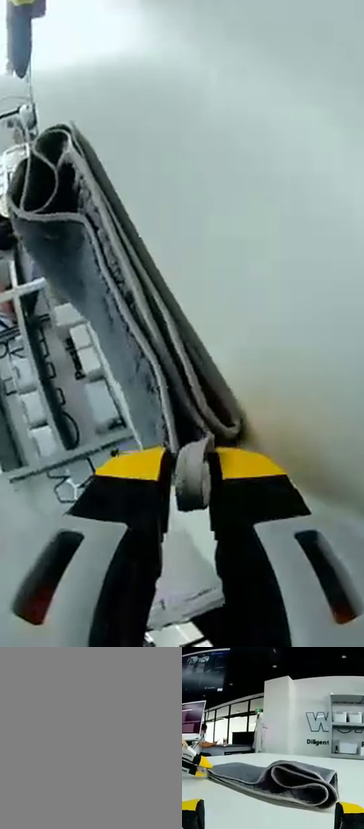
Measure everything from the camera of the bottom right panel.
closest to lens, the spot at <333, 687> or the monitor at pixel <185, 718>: monitor at pixel <185, 718>
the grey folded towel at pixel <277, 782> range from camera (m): 0.24
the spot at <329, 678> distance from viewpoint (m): 2.58
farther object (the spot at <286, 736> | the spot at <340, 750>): spot at <286, 736>
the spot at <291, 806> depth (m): 0.20
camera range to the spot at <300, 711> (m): 2.93
